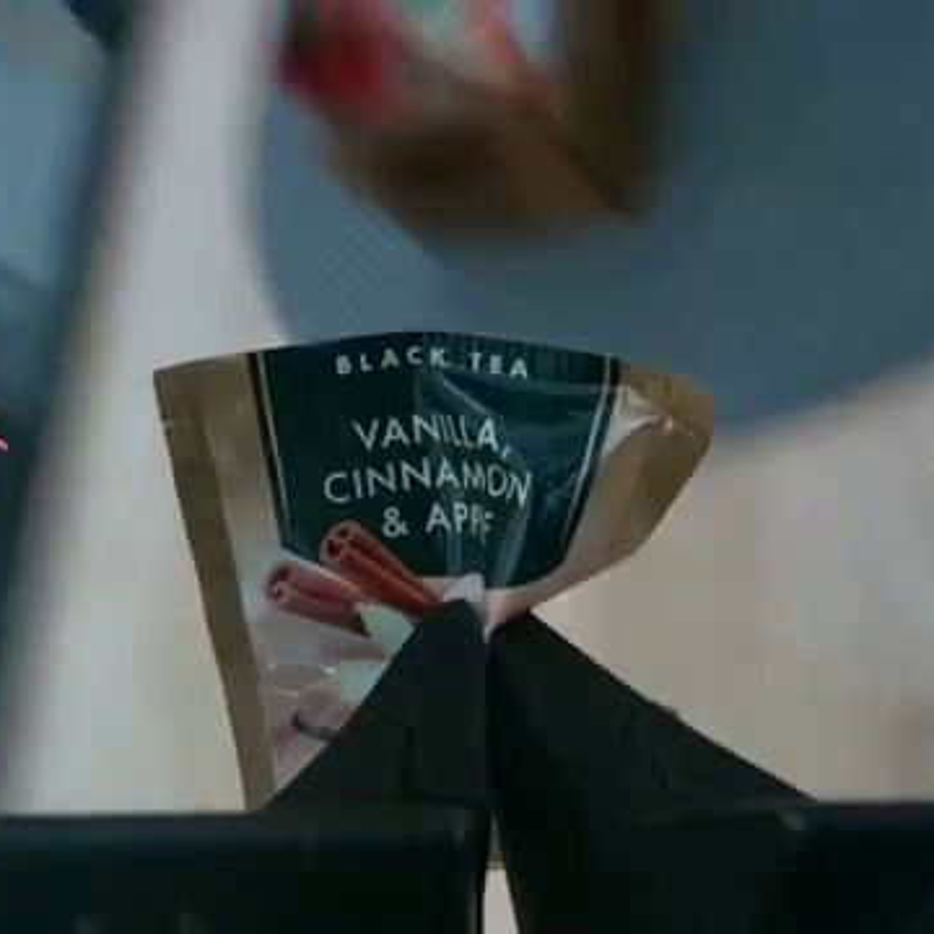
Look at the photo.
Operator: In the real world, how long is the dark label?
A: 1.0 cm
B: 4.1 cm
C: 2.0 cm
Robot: B
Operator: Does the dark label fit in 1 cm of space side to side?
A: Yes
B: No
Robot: B
